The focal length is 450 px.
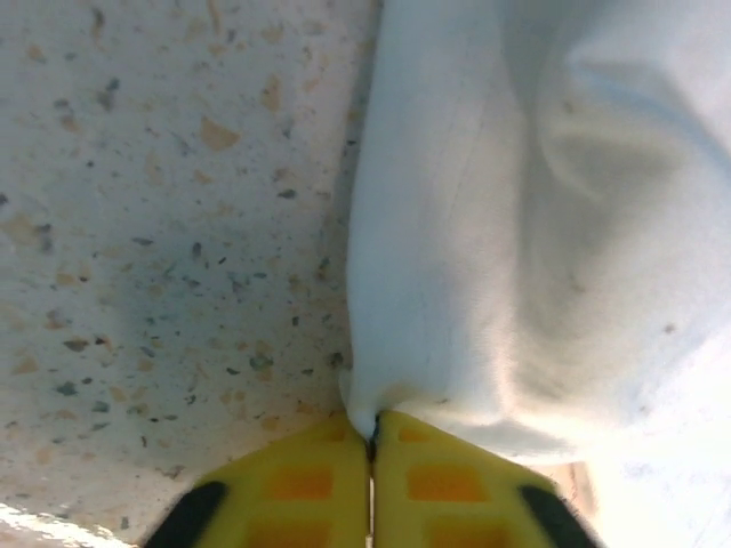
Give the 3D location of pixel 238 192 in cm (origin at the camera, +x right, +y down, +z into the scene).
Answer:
(-2.0, -1.3, 6.9)

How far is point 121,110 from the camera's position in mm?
60

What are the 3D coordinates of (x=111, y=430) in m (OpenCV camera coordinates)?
(-0.044, 0.027, 0.076)

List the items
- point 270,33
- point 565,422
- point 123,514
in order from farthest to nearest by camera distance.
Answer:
point 565,422, point 123,514, point 270,33

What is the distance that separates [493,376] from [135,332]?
7.0 cm

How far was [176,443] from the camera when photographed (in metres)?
0.082

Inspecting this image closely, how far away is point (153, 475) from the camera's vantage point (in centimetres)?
8.2

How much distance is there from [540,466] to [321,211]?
0.292 feet

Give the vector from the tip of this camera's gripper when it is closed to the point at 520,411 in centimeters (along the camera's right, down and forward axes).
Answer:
(3.4, -0.3, 0.8)

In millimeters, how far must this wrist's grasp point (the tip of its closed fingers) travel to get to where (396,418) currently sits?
12

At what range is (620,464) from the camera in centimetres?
12.1

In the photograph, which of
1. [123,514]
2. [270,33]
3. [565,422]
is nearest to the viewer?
[270,33]

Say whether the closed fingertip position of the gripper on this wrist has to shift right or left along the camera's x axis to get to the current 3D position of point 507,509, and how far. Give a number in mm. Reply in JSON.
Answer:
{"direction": "right", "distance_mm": 17}

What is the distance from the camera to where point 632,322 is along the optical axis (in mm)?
99

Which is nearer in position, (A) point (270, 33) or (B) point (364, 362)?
(A) point (270, 33)

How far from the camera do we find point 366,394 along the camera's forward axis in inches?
3.48

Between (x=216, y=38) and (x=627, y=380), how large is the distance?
0.110 m

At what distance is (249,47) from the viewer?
0.062 m

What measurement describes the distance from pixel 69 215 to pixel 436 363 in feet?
0.223

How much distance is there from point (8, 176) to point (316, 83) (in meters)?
0.044

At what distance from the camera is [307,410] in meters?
0.089

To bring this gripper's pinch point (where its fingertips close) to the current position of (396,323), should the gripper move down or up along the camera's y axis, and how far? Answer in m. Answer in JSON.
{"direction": "up", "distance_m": 0.025}

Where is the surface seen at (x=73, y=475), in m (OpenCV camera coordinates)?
(-0.051, 0.035, 0.077)

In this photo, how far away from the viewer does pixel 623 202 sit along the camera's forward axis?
0.284 feet

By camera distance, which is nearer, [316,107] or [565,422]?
[316,107]

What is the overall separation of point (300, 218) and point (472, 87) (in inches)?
1.40

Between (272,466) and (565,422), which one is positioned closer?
(272,466)
